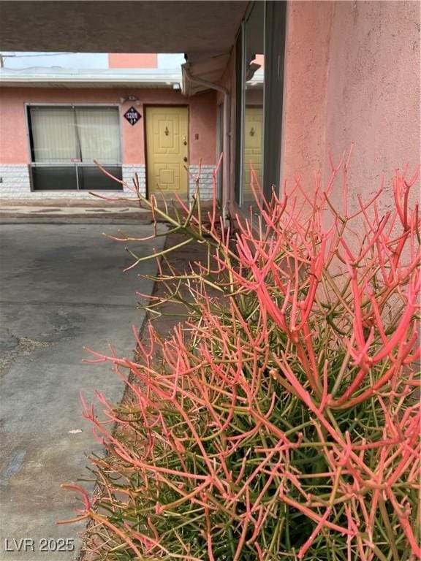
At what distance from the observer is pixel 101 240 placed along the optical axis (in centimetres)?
824

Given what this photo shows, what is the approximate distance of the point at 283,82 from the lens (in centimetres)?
322

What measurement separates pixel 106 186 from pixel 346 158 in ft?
39.0

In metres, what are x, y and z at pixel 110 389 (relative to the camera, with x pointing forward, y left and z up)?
(3.13, 0.68, -0.74)

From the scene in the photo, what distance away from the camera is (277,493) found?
3.54 feet

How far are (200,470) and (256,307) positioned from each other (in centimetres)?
56

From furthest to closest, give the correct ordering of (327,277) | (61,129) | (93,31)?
(61,129) > (93,31) > (327,277)

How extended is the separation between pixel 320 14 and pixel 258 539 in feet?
9.92

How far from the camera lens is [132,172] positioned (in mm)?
13133

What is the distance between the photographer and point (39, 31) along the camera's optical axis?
630 centimetres

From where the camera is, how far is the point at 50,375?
3.37 meters

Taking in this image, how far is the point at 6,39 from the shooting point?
6711mm

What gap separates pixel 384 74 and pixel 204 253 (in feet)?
16.2

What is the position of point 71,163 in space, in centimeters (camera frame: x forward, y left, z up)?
(1364, 412, 345)

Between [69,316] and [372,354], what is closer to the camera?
[372,354]

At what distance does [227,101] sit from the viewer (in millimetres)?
8453

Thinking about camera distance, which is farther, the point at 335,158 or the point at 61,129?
the point at 61,129

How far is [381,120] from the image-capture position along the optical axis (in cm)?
217

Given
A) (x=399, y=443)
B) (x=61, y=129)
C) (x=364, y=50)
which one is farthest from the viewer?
(x=61, y=129)

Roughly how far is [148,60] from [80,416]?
11406 millimetres

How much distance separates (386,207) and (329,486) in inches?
56.0

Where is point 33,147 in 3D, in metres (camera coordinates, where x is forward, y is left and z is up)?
(13.48, 5.18, 3.87)
